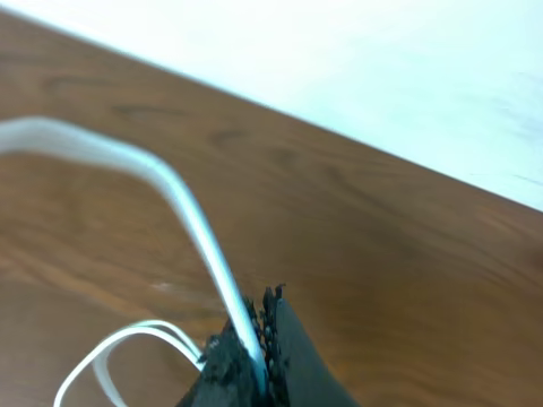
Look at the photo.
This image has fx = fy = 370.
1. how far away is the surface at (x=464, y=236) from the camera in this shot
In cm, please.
52.5 centimetres
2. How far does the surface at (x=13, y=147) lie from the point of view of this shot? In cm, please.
42.4 centimetres
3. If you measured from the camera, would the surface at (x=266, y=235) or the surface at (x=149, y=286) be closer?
The surface at (x=149, y=286)
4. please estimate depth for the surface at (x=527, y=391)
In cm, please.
43.4 centimetres
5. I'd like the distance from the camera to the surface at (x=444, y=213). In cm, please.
53.8 centimetres
